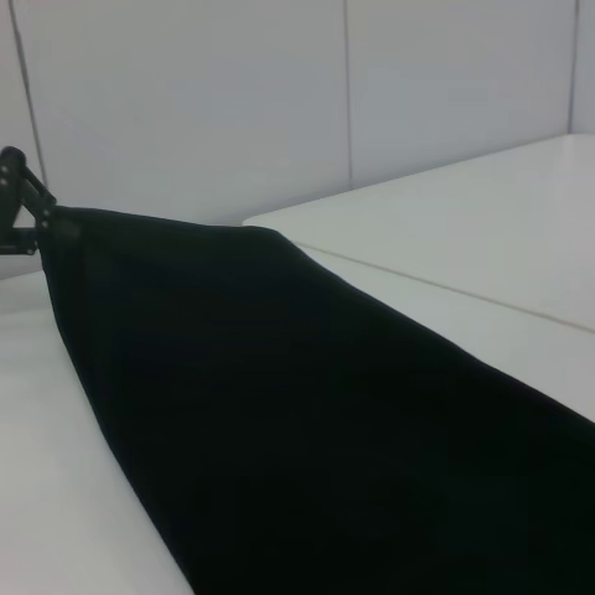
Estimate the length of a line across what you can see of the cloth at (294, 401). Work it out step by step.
Real size: about 26.0 cm
Endpoints: (91, 401), (553, 401)
Apparent size = 553 - 91 = 462 px
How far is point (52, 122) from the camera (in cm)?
73.5
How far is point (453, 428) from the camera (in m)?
0.38
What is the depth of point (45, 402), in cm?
47.3
